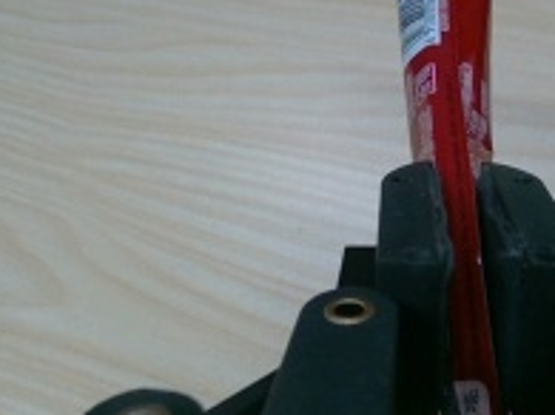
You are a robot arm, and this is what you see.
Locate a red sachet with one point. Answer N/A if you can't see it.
(448, 75)

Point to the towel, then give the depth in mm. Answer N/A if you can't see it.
N/A

